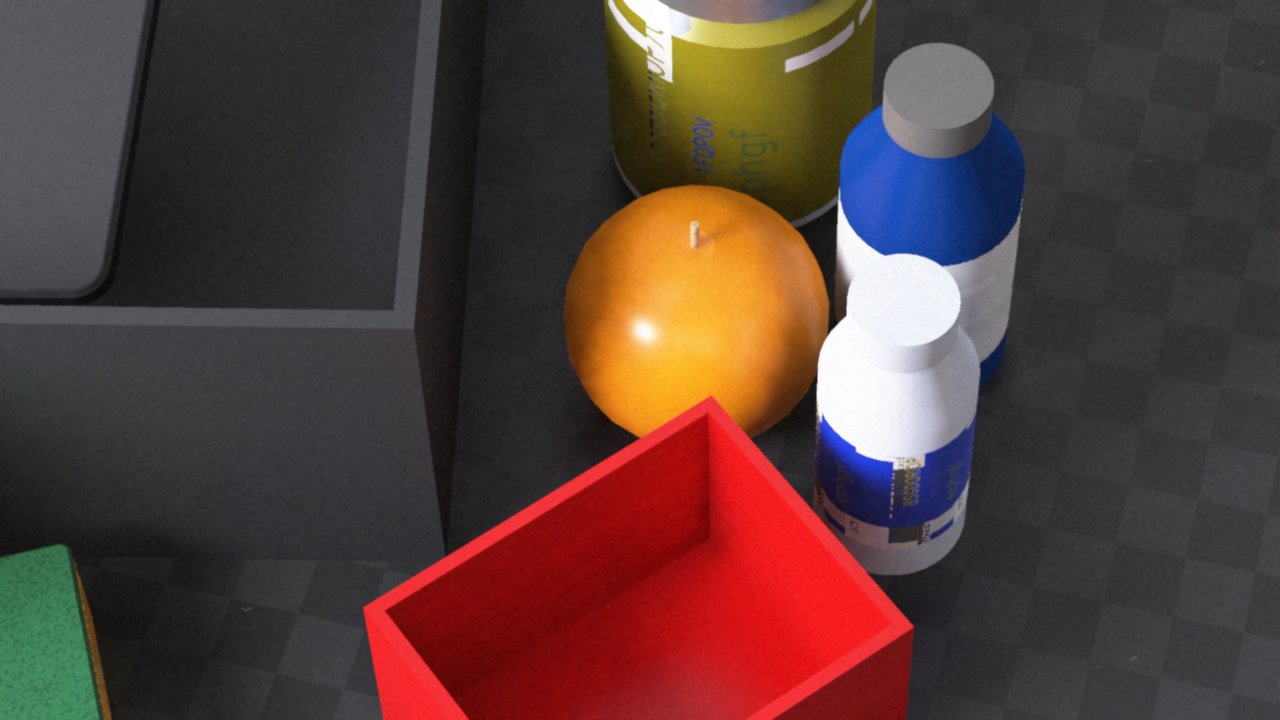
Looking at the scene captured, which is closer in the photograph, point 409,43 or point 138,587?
point 138,587

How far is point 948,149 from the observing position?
3.069 feet

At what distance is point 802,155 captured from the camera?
1.023 metres

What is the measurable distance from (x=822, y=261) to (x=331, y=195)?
0.154 metres

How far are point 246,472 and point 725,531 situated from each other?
13.7 centimetres

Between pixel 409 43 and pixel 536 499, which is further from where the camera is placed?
pixel 409 43

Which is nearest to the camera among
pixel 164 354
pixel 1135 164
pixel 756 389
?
pixel 164 354

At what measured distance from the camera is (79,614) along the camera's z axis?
943mm

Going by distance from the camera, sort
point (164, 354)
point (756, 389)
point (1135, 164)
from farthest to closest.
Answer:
1. point (1135, 164)
2. point (756, 389)
3. point (164, 354)

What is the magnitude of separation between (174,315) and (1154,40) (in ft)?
1.181

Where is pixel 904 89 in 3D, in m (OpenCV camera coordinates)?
(0.072, -0.074, 0.935)

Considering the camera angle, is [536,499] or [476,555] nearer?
[476,555]

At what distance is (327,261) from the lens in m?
1.053

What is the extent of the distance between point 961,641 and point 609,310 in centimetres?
13.8

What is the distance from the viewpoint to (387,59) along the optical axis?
43.19 inches

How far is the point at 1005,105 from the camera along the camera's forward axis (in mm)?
1085

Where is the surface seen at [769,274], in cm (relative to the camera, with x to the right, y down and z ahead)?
(3.7, -2.4, 96.9)

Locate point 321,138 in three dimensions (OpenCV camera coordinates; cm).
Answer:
(-10.0, -7.0, 108.0)

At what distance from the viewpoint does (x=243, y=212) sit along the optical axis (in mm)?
1064

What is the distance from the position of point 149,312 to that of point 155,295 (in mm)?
148

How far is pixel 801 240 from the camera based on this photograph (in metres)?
0.991

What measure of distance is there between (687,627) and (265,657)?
0.397 feet

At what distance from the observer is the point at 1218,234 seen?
105.5cm
